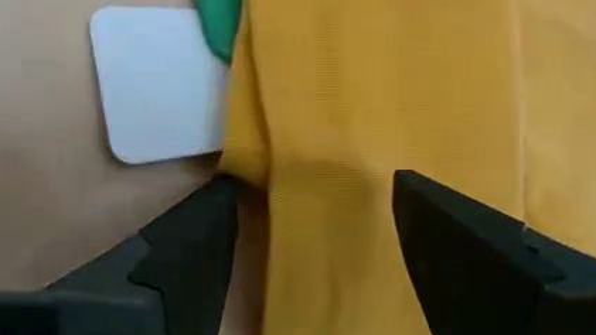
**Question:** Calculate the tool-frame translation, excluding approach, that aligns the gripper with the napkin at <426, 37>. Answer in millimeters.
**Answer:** 36 mm to the right and 29 mm up

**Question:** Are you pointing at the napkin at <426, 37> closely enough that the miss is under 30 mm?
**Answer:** No

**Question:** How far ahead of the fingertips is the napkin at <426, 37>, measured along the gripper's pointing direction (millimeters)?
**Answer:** 42 mm

